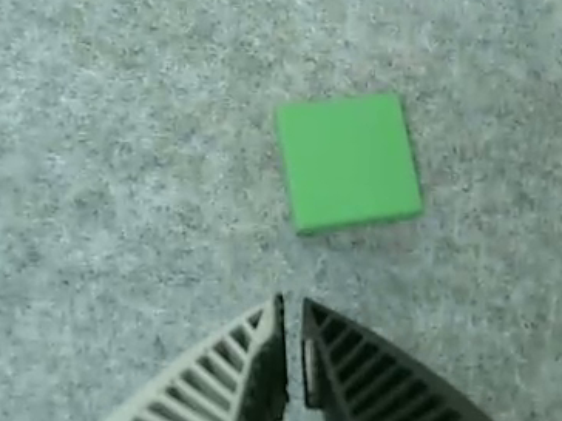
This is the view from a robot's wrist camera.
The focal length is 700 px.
Quick check: width of the green square at (x=346, y=162)? Answer in cm.
3.3 cm
distance camera the green square at (x=346, y=162)
Answer in cm.
17.5 cm
